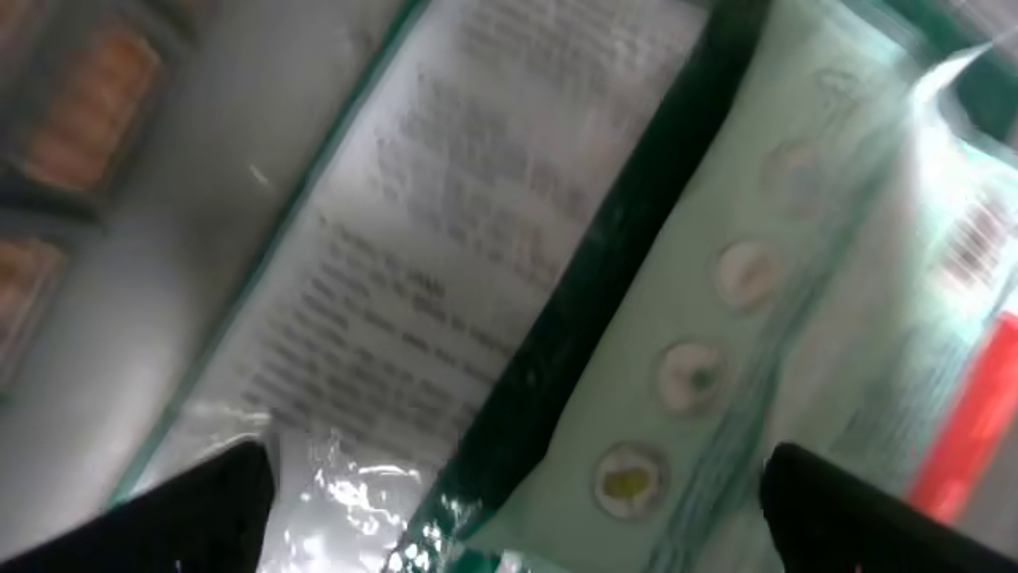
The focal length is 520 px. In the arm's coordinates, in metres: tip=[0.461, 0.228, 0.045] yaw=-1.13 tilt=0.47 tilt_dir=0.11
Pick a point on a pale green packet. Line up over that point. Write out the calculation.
Pale green packet: pixel (749, 271)
Going straight down, the gripper lands at: (499, 452)
Error right in the picture: about 0.049 m
Error up in the picture: about 0.038 m
Picture right, in the arm's axes = (cos(yaw), sin(yaw)) = (cos(-1.13), sin(-1.13)) = (0.427, -0.904)
Picture up, in the arm's axes = (-sin(yaw), cos(yaw)) = (0.904, 0.427)
Move = error right * picture right + error up * picture up = 0.049 * (0.427, -0.904) + 0.038 * (0.904, 0.427) = (0.055, -0.028) m
Goal = tip + move = (0.461, 0.228) + (0.055, -0.028) = (0.516, 0.200) m
Distance to move = sqrt(0.055^2 + (-0.028)^2) = 0.062 m
Lined up before the move (within 0.02 m)? 0.062 >= 0.02, so no
